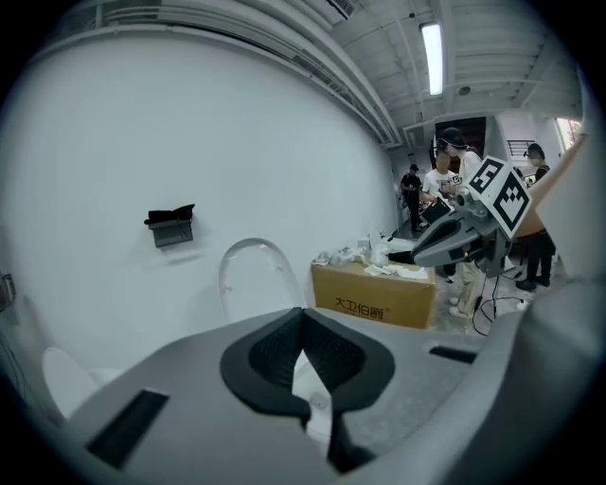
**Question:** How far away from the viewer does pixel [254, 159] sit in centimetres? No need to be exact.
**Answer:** 78

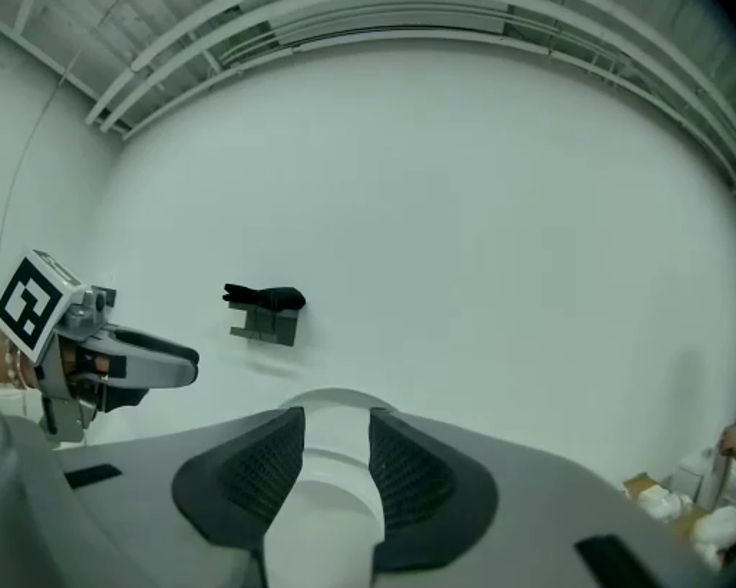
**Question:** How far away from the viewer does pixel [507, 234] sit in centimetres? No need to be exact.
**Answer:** 55

